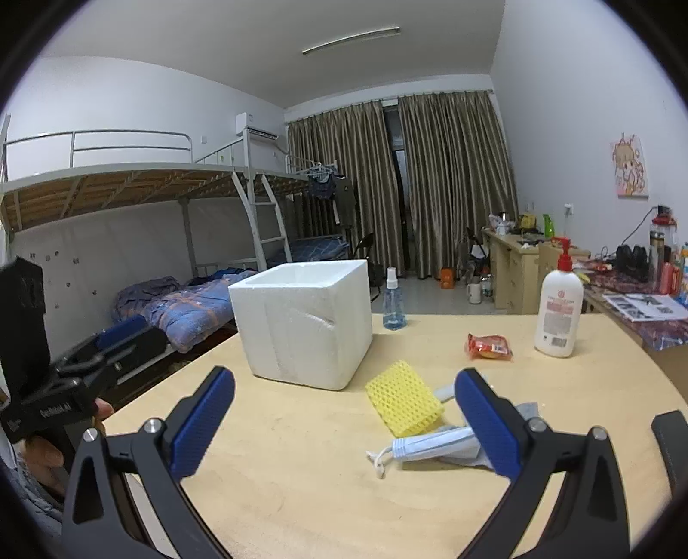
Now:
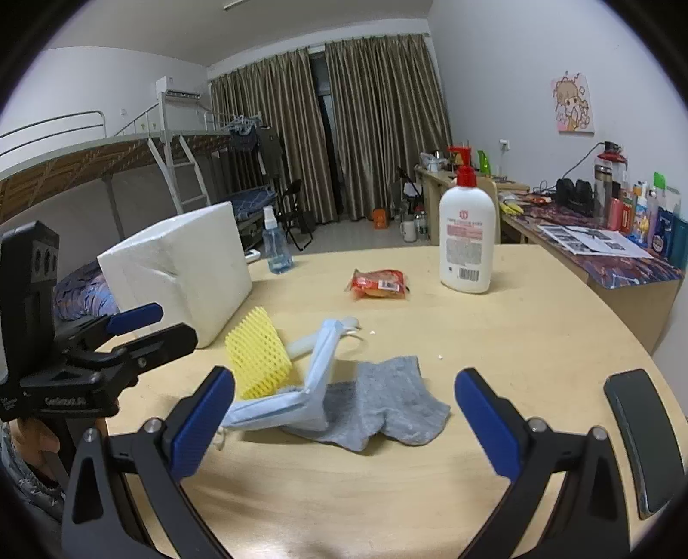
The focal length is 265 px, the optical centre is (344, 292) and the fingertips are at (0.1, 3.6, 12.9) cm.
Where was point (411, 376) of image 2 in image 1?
[535, 417]
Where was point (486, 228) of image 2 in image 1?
[576, 305]
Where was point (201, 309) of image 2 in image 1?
[344, 356]
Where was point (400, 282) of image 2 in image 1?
[506, 346]
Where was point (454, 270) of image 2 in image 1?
[548, 338]
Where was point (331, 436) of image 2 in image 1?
[481, 461]
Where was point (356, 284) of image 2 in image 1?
[474, 347]
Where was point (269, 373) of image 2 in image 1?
[428, 415]
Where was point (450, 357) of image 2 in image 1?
[549, 406]
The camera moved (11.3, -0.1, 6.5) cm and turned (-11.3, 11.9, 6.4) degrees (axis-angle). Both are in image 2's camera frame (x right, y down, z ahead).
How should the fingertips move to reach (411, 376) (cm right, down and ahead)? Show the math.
In image 1: (535, 417)
Lens distortion: too large to triangulate
Depth ≈ 19.9 cm
Right of the camera ≈ 5.4 cm
Down from the camera ≈ 6.7 cm
Offset = (right, down, depth) - fingertips = (5.4, 6.7, 19.9) - (0.1, 3.6, 12.9) = (5.3, 3.1, 7.0) cm
Between the fingers? no
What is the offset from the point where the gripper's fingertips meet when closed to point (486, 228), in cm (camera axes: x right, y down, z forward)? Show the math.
In image 1: (576, 305)
Lens distortion: too large to triangulate
Depth ≈ 28.7 cm
Right of the camera ≈ 17.6 cm
Down from the camera ≈ -8.0 cm
Offset = (right, down, depth) - fingertips = (17.6, -8.0, 28.7) - (0.1, 3.6, 12.9) = (17.5, -11.6, 15.8) cm
Between the fingers? no
